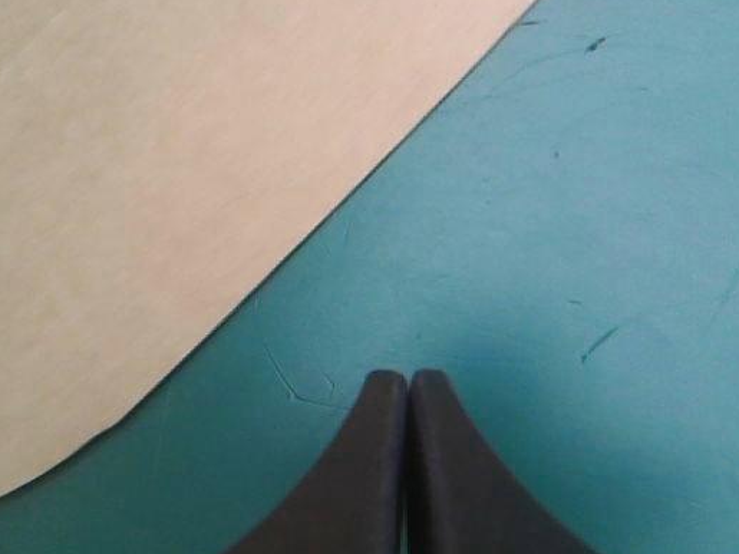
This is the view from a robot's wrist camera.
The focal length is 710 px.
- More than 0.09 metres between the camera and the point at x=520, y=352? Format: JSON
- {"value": true}
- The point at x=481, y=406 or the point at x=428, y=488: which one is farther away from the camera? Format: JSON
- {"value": "point at x=481, y=406"}
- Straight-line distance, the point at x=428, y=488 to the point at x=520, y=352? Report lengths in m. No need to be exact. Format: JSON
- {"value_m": 0.09}
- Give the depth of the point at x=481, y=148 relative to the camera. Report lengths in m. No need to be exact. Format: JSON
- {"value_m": 0.18}
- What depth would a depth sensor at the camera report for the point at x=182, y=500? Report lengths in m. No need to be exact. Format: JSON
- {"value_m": 0.19}
